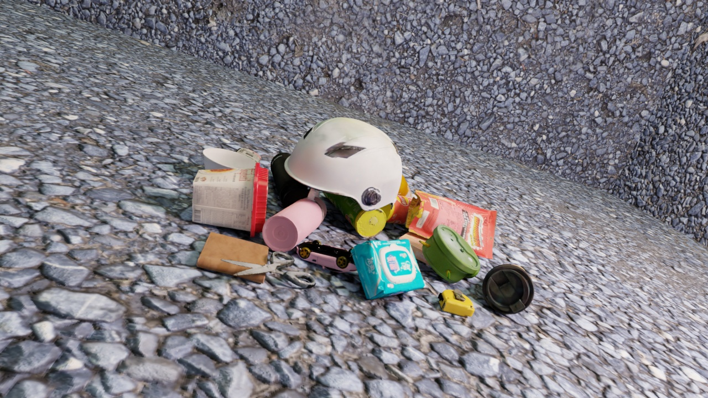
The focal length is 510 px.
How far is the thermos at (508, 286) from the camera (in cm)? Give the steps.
Opposite edges: (482, 289), (533, 289)
Physical size across the line of sight ≈ 10.0 cm
Size in pixels = 533 − 482 = 51 px
Depth = focal length × physical size / size in pixels = 510 × 10.0 / 51 = 100.0 cm
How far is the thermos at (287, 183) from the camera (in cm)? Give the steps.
Opposite edges: (274, 155), (297, 201)
Physical size across the line of sight ≈ 11.4 cm
Size in pixels = √((297 − 274)² + (201 − 155)²) = 51 px
Depth = focal length × physical size / size in pixels = 510 × 11.4 / 51 = 114.0 cm
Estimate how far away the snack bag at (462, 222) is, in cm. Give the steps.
Opposite edges: (407, 212), (494, 235)
Physical size across the line of sight ≈ 20.1 cm
Size in pixels = √((494 − 407)² + (235 − 212)²) = 90 px
Depth = focal length × physical size / size in pixels = 510 × 20.1 / 90 = 113.9 cm
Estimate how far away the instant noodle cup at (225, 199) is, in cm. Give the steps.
Opposite edges: (191, 201), (267, 201)
Physical size across the line of sight ≈ 13.3 cm
Size in pixels = 267 − 191 = 76 px
Depth = focal length × physical size / size in pixels = 510 × 13.3 / 76 = 89.2 cm
